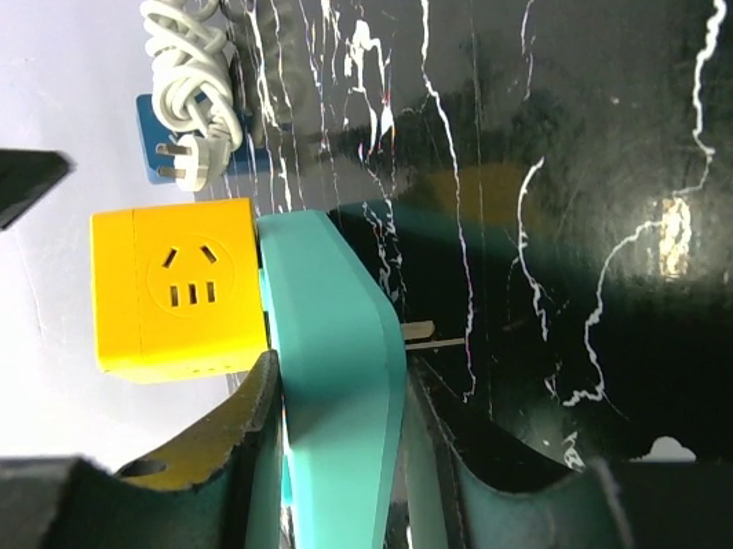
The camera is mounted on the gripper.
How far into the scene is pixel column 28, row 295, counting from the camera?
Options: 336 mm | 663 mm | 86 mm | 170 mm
663 mm
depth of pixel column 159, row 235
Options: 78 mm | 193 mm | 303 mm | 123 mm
193 mm
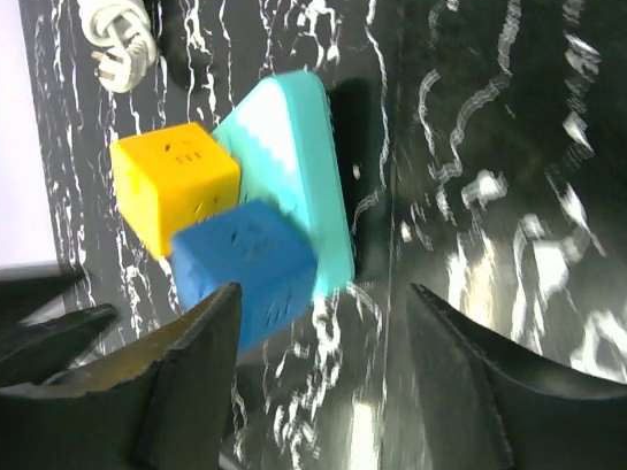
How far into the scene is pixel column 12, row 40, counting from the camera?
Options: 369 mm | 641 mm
641 mm
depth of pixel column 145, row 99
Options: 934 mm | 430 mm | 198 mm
430 mm
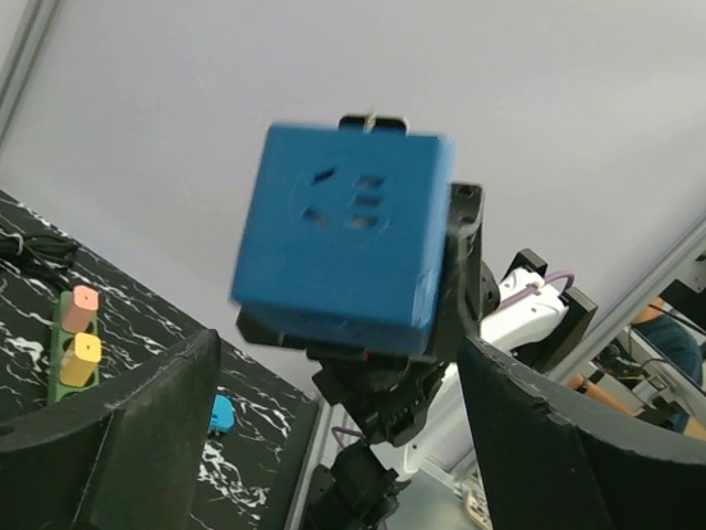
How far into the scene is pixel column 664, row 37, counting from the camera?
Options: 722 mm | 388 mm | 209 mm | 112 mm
722 mm
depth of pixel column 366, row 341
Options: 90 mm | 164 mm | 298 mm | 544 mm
164 mm
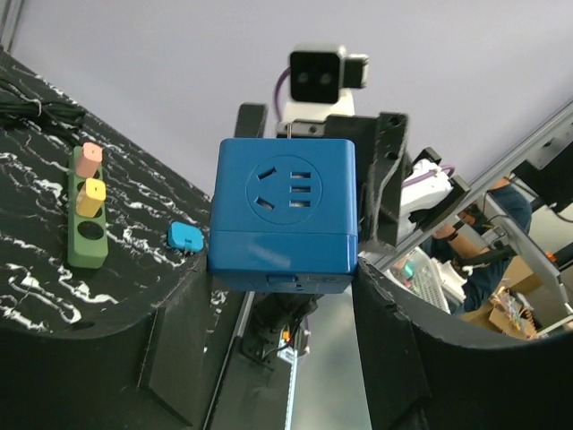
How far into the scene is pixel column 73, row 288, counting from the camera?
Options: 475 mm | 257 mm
475 mm
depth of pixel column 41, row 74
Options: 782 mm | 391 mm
782 mm
